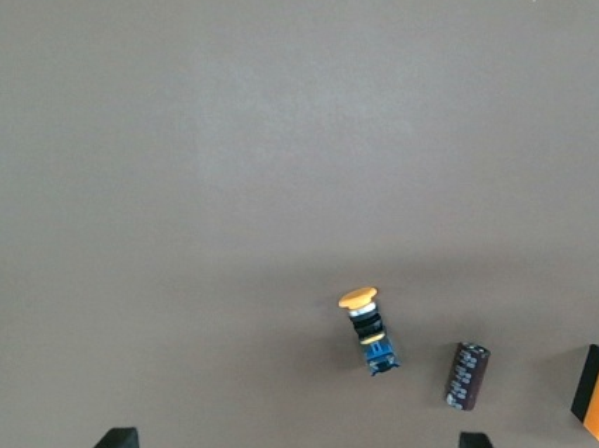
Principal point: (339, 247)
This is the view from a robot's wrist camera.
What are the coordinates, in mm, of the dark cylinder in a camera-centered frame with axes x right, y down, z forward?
(126, 122, 525)
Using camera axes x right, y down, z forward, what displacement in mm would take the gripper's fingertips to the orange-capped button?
(36, 16, 355)
